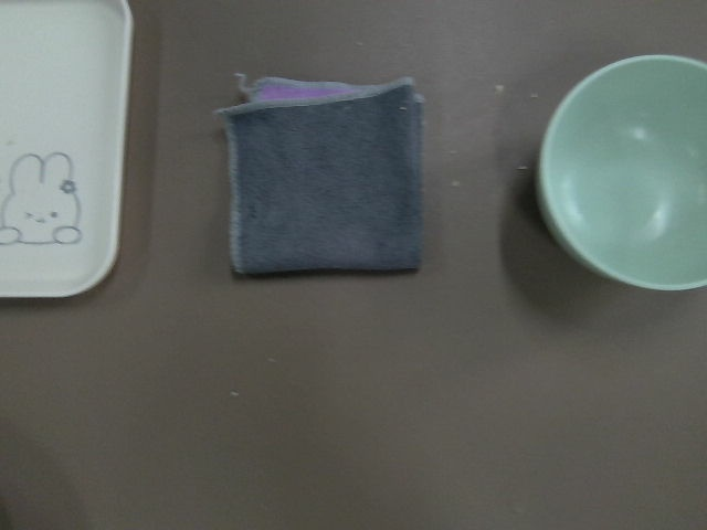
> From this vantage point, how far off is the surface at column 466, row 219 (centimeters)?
Around 33.8 cm
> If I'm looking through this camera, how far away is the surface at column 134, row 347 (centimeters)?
Around 33.3 cm
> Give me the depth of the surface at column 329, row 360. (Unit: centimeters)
Around 32.9 cm
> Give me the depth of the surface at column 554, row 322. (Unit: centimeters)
Around 32.9 cm
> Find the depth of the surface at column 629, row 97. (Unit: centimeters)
Around 31.0 cm
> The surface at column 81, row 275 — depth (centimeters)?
Around 33.6 cm
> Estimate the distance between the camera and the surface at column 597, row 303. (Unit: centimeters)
Around 33.0 cm
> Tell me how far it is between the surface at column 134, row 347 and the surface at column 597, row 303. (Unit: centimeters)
Around 30.2 cm
